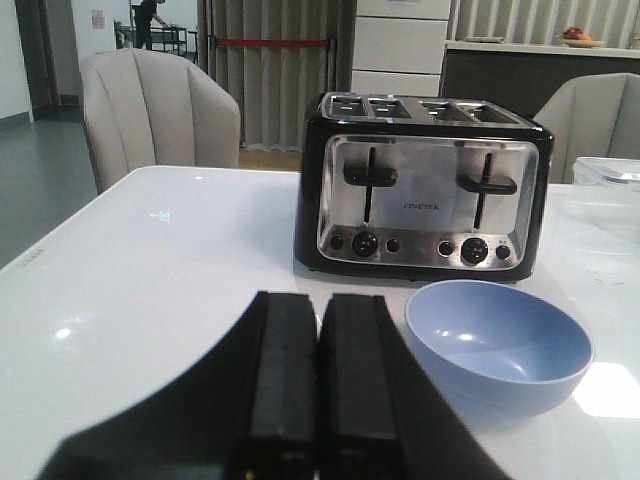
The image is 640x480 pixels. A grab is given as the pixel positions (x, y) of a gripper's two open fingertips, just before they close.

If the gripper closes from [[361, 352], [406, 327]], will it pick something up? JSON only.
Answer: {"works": false, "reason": "finger_hits_object"}

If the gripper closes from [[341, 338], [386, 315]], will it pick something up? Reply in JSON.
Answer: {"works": false, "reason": "misses"}

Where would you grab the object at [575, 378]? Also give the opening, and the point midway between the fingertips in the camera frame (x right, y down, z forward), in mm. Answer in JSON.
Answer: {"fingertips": [[436, 403], [479, 370]], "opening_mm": 54, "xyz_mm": [98, 119, 349]}

